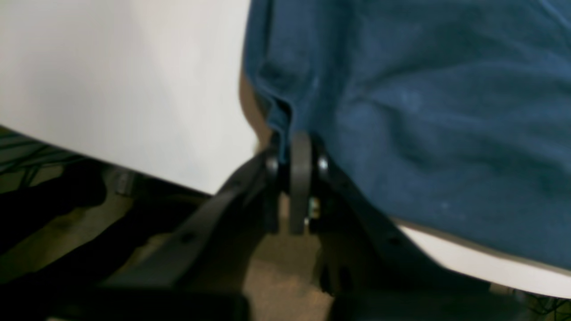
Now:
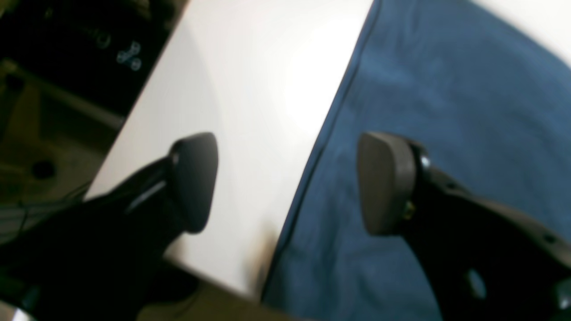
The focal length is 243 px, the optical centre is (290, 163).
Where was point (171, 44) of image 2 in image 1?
out of view
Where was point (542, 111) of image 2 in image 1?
out of view
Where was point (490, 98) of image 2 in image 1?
out of view
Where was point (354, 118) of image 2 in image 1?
out of view
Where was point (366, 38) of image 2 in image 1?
out of view
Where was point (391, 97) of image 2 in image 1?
out of view
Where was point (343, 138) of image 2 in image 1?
out of view
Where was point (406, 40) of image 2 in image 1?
out of view
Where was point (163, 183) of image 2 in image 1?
on the gripper
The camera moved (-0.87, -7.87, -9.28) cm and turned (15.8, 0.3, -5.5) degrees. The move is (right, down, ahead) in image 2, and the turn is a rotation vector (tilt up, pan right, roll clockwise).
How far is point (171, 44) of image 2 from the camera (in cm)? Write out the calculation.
Same point in image 1: out of view, so can't triangulate
Depth ≈ 23.5 cm
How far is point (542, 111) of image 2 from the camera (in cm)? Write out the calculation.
Same point in image 1: out of view, so can't triangulate
Depth ≈ 23.9 cm
